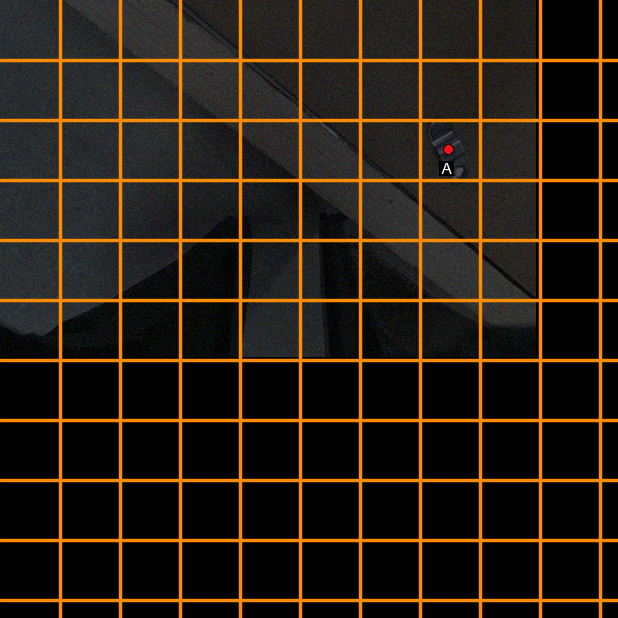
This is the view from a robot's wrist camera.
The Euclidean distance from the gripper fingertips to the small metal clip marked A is 0.054 metres.
